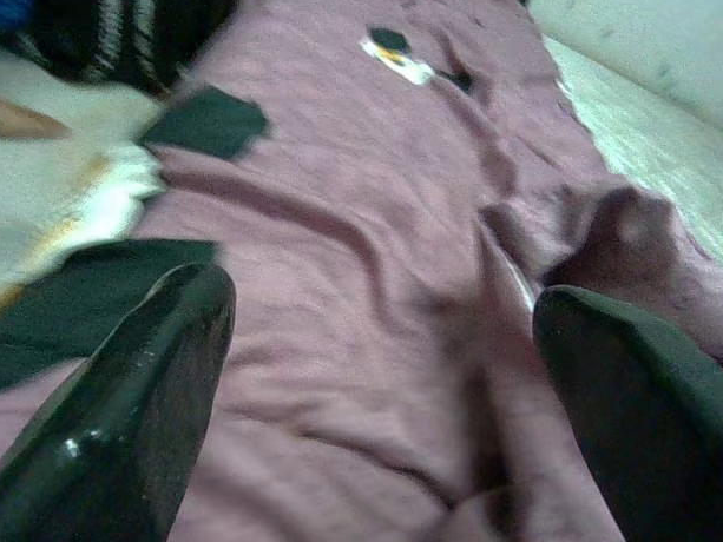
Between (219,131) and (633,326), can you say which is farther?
(219,131)

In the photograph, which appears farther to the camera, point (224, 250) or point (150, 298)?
point (224, 250)

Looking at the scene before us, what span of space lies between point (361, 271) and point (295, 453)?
0.099m

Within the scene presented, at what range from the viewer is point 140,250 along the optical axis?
0.197m

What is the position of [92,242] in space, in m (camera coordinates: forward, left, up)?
(0.209, 0.118, 0.013)

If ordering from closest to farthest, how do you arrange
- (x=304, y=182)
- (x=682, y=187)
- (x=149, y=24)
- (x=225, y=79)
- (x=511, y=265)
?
(x=511, y=265) → (x=304, y=182) → (x=225, y=79) → (x=682, y=187) → (x=149, y=24)

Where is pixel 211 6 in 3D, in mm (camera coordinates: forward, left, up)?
(912, 288, 509)

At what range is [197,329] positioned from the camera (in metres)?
0.077

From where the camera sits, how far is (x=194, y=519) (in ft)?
0.400

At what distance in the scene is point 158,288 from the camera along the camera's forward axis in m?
0.084

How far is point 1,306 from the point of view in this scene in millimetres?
182

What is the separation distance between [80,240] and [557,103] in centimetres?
59.3

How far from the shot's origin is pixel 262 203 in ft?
0.788

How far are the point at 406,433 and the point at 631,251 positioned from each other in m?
0.101

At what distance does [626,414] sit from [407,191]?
0.214 meters

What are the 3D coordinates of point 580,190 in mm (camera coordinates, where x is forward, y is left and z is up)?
(183, -84, 31)

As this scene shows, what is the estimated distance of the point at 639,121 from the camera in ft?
3.029

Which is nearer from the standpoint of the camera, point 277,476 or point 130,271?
point 277,476

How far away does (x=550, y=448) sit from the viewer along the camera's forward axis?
137 mm

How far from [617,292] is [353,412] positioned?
0.102 m

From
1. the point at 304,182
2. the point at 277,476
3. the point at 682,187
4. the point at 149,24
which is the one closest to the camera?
the point at 277,476

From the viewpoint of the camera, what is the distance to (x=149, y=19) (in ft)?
2.899

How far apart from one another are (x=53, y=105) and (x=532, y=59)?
837 millimetres
